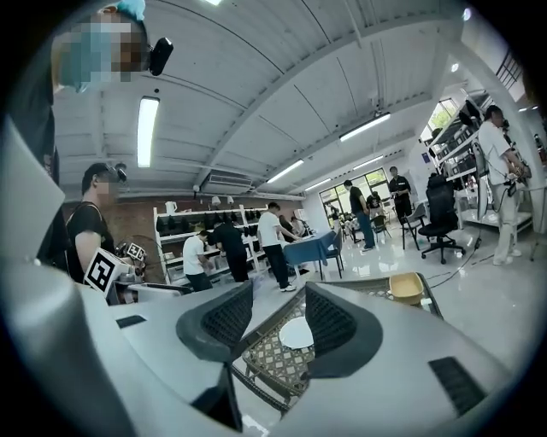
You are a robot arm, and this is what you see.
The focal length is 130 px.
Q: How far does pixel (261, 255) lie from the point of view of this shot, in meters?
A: 3.60m.
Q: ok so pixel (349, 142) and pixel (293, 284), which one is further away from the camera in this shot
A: Pixel (349, 142).
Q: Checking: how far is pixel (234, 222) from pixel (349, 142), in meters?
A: 4.01m.
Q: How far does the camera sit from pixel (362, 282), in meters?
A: 0.55m.
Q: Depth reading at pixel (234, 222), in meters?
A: 3.19m.
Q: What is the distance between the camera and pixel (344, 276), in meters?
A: 1.96m.
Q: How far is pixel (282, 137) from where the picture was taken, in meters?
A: 2.55m.
